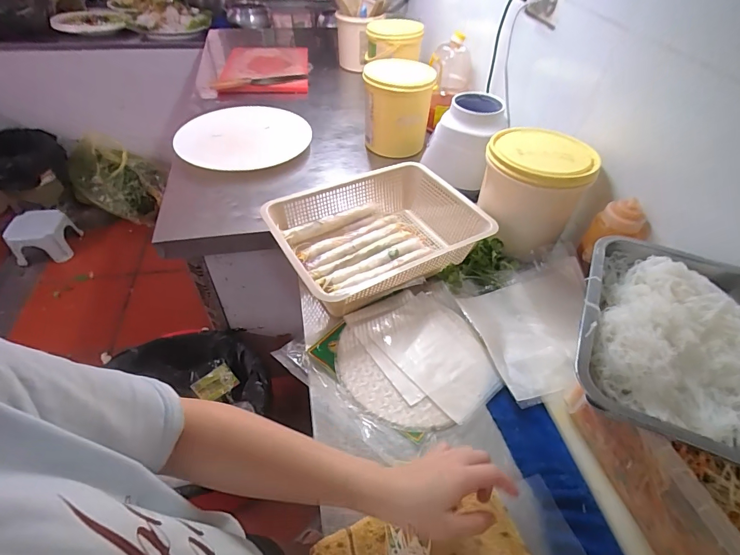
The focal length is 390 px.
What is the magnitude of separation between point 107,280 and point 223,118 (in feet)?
3.72

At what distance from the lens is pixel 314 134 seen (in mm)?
1054

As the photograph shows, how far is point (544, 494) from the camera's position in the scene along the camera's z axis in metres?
0.44

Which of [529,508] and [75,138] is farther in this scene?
[75,138]

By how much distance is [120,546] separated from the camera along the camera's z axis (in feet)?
0.65

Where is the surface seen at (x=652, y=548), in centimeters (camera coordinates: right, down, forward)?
(29.1, 27.9, 39.7)

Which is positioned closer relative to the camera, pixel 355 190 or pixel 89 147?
pixel 355 190

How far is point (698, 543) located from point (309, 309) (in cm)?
53.5

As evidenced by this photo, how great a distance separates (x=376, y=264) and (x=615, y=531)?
0.47 metres

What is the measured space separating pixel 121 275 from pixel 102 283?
0.08m

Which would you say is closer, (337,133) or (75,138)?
(337,133)

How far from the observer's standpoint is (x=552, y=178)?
584 millimetres

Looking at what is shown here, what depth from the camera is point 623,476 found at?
427 mm

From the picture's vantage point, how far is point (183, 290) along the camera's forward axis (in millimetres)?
1742

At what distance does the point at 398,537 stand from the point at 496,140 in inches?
23.59

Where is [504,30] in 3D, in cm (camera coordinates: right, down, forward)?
(29.1, -53.1, 83.0)

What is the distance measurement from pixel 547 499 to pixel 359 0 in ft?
4.30

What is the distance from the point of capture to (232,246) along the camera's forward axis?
812 millimetres

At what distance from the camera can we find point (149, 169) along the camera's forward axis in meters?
1.78

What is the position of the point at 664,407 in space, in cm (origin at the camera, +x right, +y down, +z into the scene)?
(27.0, 11.9, 35.4)

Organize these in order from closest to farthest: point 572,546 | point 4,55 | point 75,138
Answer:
point 572,546
point 4,55
point 75,138

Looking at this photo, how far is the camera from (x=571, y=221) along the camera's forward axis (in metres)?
0.70

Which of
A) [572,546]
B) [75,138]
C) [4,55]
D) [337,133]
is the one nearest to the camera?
[572,546]
